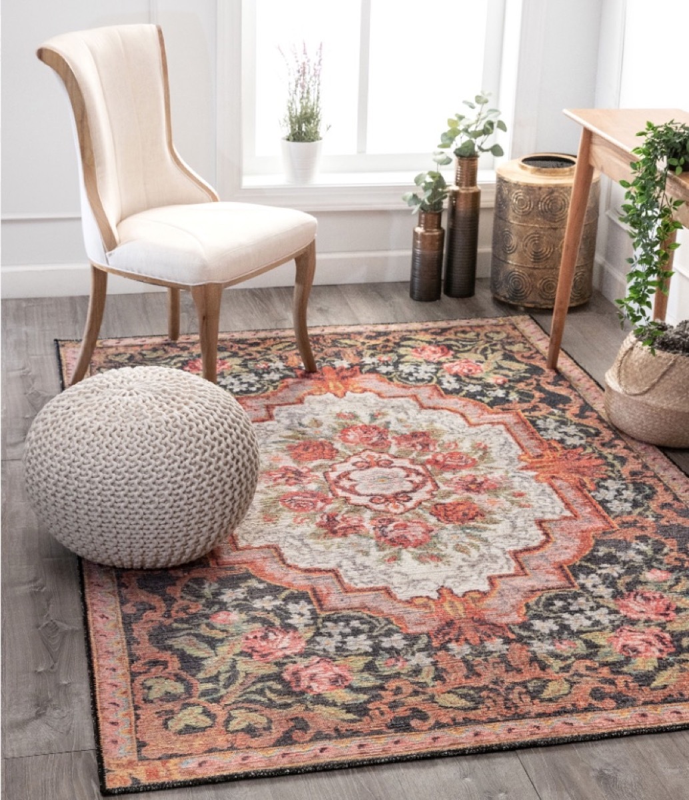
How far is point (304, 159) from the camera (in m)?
4.047
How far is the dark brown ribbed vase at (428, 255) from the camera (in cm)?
400.4
